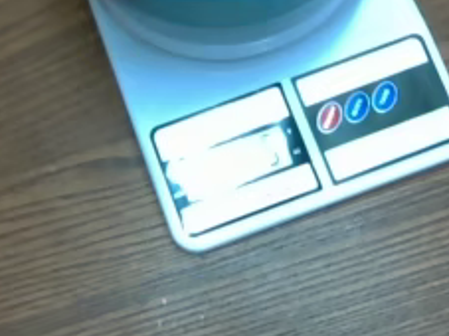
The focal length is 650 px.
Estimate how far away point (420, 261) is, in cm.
30.5
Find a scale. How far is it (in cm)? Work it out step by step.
Pixel: (289, 117)
Edge pixels: (129, 116), (417, 11)
Apparent size = √((417 − 129)² + (116 − 11)²) = 307 px
True size ≈ 15.1 cm
Distance from the camera = focal length × true size ÷ apparent size = 650 × 15.1 ÷ 307 = 32.0 cm
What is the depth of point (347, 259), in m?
0.306
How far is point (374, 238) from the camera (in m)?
0.309
